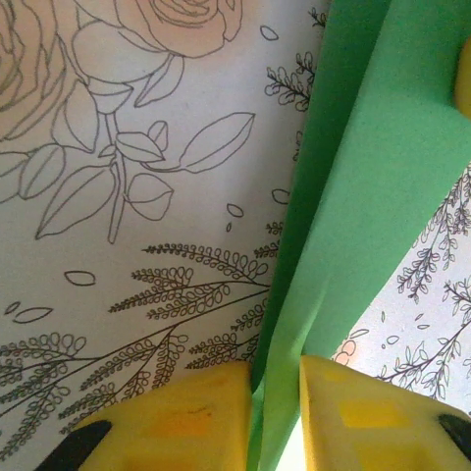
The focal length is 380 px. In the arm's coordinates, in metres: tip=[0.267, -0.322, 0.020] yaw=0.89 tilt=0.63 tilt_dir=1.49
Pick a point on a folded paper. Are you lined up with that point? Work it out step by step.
Folded paper: at (382, 177)
Where the gripper would land if it went straight down: (274, 376)
Offset right in the picture ≈ 0.024 m
Offset up in the picture ≈ 0.048 m
Picture right, in the arm's axes = (cos(yaw), sin(yaw)) = (cos(0.89), sin(0.89)) = (0.629, 0.777)
Picture up, in the arm's axes = (-sin(yaw), cos(yaw)) = (-0.777, 0.629)
Move = offset right × picture right + offset up × picture up = 0.024 × (0.629, 0.777) + 0.048 × (-0.777, 0.629) = (-0.022, 0.049) m
Target = tip + move = (0.267, -0.322) + (-0.022, 0.049) = (0.245, -0.273) m
Length of the move = √((-0.022)² + 0.049²) = 0.054 m
Lined up (within 0.02 m)? 0.054 ≥ 0.02, so no
